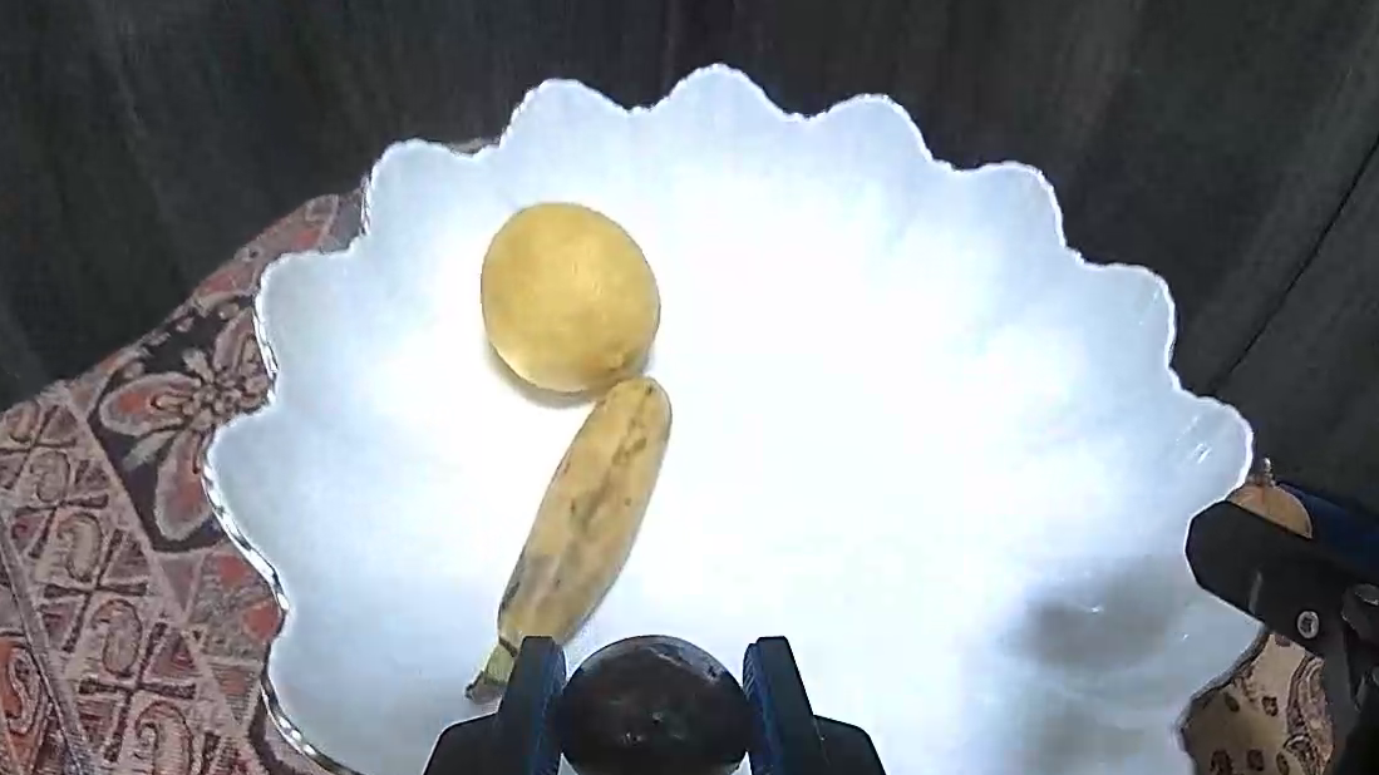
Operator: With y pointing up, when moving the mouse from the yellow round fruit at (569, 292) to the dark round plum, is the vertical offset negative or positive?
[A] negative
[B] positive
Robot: A
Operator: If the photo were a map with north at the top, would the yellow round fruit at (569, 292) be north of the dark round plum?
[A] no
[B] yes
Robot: B
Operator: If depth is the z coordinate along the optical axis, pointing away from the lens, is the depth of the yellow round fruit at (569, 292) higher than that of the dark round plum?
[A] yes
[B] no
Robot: A
